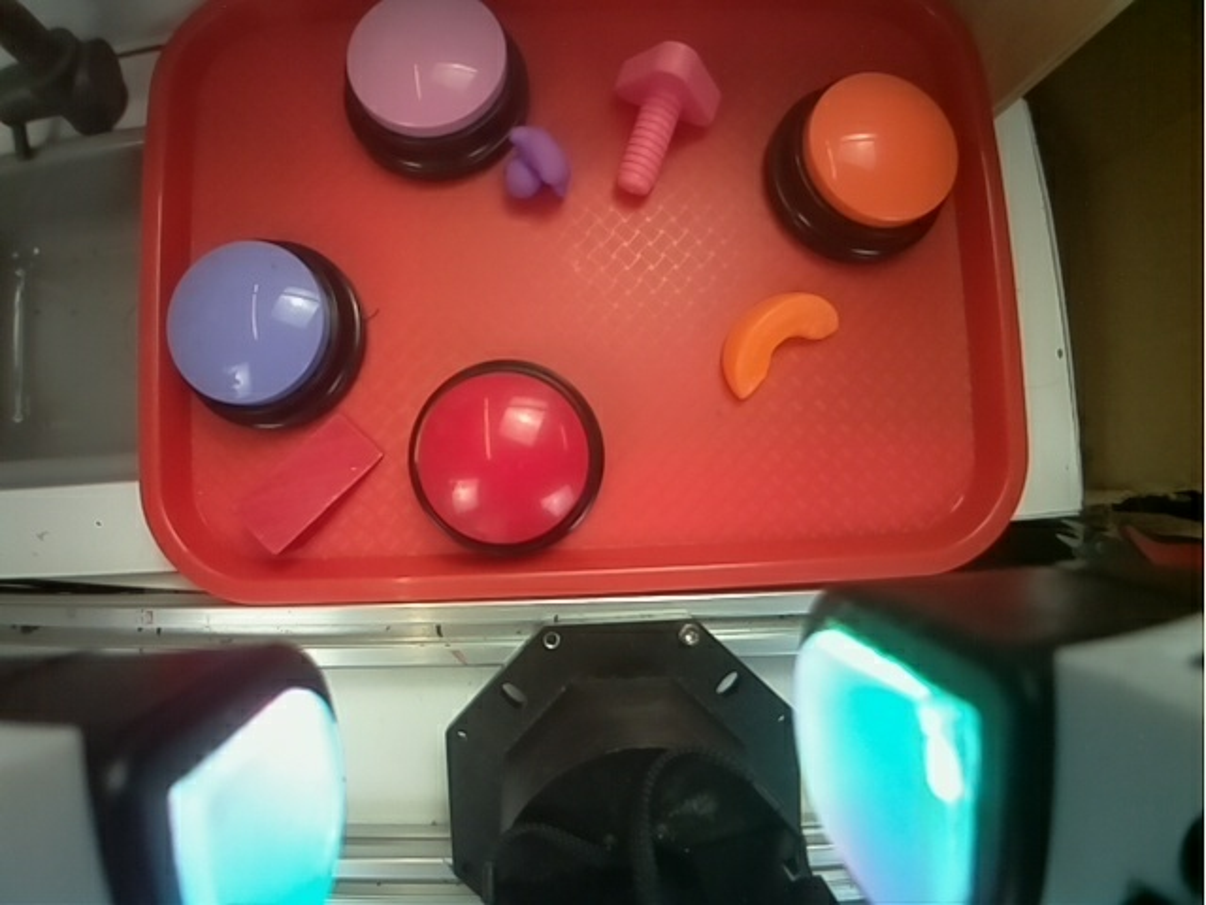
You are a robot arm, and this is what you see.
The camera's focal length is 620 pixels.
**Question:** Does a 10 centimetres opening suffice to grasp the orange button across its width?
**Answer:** yes

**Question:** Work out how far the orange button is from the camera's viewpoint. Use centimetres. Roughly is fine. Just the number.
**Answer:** 27

